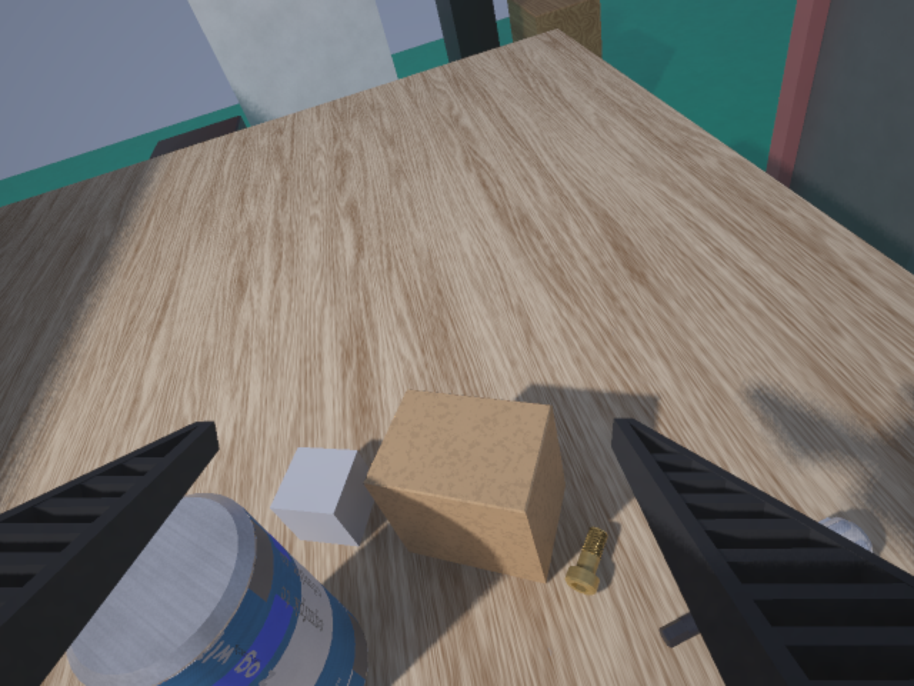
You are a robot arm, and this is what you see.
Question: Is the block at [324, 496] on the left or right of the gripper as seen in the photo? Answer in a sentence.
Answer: From the hand's current position, the block at [324, 496] is to the left.

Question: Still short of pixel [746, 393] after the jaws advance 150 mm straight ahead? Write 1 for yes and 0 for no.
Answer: 1

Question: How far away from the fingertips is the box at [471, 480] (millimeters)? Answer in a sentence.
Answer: Distance from the claw tips to the box at [471, 480] is estimated at 132 mm.

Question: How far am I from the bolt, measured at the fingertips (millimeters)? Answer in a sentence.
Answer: Measured at the fingertips, my distance to the bolt is 188 mm.

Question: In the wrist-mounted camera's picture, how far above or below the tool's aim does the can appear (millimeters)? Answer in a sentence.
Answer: In the eye-in-hand camera, the up/down gap between the gripper's aim and the can is 81 mm down.

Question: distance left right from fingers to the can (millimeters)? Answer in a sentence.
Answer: The lateral shift required before the jaws line up with the can is 66 mm left.

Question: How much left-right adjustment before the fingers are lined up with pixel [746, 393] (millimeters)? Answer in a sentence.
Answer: To be in line with pixel [746, 393], the fingertips should slide 178 mm right.

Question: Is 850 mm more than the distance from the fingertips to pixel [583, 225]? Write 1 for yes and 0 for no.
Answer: 1

